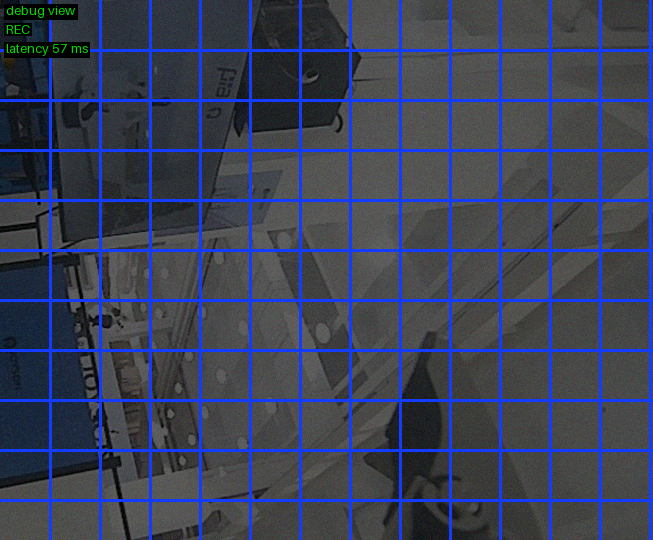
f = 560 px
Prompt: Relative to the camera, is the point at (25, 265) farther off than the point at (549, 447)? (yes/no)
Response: no

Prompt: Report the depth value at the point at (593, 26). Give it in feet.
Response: 14.8

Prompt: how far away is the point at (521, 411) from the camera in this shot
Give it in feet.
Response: 18.5

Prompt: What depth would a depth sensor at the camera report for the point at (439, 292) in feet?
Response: 18.9

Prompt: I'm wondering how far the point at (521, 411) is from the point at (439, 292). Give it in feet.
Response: 4.2

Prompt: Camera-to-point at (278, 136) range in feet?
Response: 11.5

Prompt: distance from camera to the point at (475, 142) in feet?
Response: 13.7

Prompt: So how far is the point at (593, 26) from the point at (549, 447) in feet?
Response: 10.9

